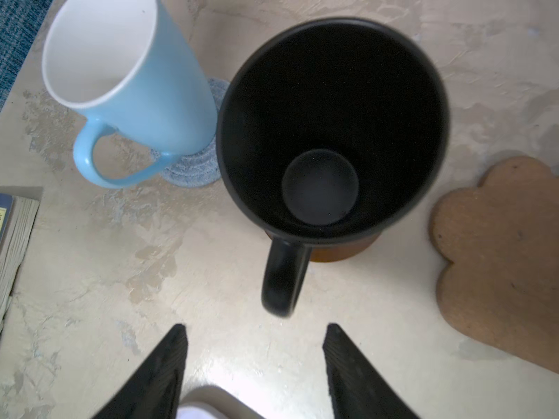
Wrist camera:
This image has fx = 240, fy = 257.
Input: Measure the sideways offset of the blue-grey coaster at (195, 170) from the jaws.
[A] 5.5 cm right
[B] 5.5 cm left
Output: B
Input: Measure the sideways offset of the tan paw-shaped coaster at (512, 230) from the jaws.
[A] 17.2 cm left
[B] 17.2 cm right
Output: B
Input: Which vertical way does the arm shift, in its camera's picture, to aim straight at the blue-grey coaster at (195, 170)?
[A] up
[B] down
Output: A
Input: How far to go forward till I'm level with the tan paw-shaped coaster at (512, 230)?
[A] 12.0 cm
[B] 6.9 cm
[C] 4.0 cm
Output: B
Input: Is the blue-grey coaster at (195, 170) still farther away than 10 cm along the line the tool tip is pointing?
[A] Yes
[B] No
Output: A
